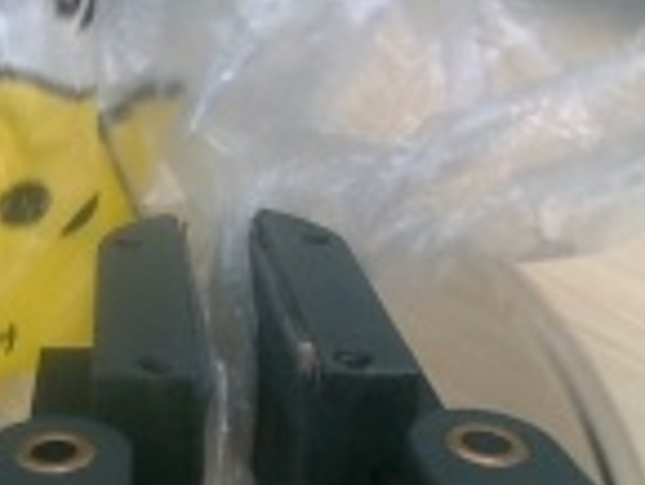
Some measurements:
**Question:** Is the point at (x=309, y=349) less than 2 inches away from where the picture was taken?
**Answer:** no

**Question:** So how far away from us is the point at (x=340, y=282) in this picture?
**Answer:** The distance between the lens and the point at (x=340, y=282) is 3.8 inches.

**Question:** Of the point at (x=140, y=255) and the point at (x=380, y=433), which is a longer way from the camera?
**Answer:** Out of the point at (x=140, y=255) and the point at (x=380, y=433), the one further from the camera is the point at (x=140, y=255).

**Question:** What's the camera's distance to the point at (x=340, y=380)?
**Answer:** The range from the camera to the point at (x=340, y=380) is 3.2 inches.

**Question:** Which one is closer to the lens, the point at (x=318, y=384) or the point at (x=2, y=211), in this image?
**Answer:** Measured from the camera, the closer of the point at (x=318, y=384) and the point at (x=2, y=211) is the point at (x=318, y=384).

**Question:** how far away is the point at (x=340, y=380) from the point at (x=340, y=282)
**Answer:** Straight-line distance, the point at (x=340, y=282) to the point at (x=340, y=380): 0.7 inches.

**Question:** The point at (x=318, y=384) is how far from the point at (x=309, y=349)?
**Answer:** The 3D distance between the point at (x=309, y=349) and the point at (x=318, y=384) comes to 0.2 inches.

